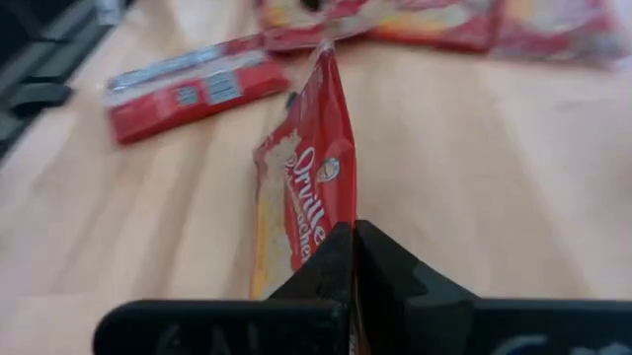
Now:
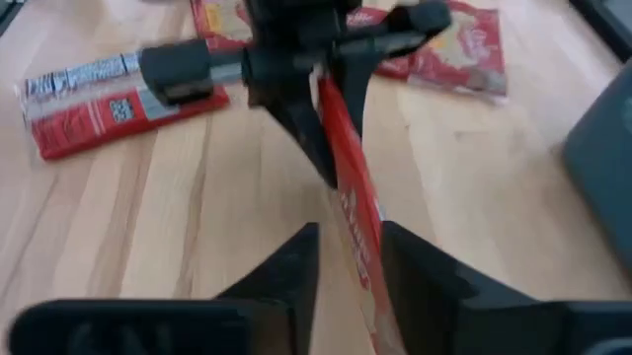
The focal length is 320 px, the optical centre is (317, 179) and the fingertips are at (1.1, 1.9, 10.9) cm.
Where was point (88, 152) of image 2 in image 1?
[156, 137]
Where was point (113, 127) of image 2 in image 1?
[177, 112]
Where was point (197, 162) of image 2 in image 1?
[257, 143]
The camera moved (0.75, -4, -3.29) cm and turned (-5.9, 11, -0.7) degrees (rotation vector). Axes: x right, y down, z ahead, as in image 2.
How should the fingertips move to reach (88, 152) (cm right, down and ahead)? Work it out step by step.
In image 1: (156, 137)
Lens distortion: small
Without the rotation = (156, 137) rotated by (5.9, -11, 0.7) degrees = (66, 92)
Disparity in y = 92 - 152 = -60 px
Pixels from centre = 92 - 179 = -87 px
Depth = (focal length * move down - pixels from centre * move ahead) / disparity = (320 * (-4) - (-87) * (-3.29)) / (-60) = (-1280 - 286.23) / (-60) = -1566.23 / (-60) = 26.1 cm
Right of the camera ~ -18.9 cm
Down from the camera ~ -2.2 cm
Offset = (right, down, depth) - fingertips = (-18.9, -2.2, 26.1) - (1.1, 1.9, 10.9) = (-20.0, -4.1, 15.2) cm
Is that point where the fingertips would close? no
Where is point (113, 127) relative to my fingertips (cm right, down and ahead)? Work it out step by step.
In image 1: (177, 112)
Lens distortion: small
Without the rotation = (177, 112) rotated by (5.9, -11, 0.7) degrees = (91, 64)
Disparity in y = 64 - 127 = -63 px
Pixels from centre = 64 - 179 = -115 px
Depth = (focal length * move down - pixels from centre * move ahead) / disparity = (320 * (-4) - (-115) * (-3.29)) / (-63) = (-1280 - 378.35) / (-63) = -1658.35 / (-63) = 26.3 cm
Right of the camera ~ -17.0 cm
Down from the camera ~ -4.3 cm
Offset = (right, down, depth) - fingertips = (-17.0, -4.3, 26.3) - (1.1, 1.9, 10.9) = (-18.1, -6.2, 15.4) cm
Is that point where the fingertips would close? no
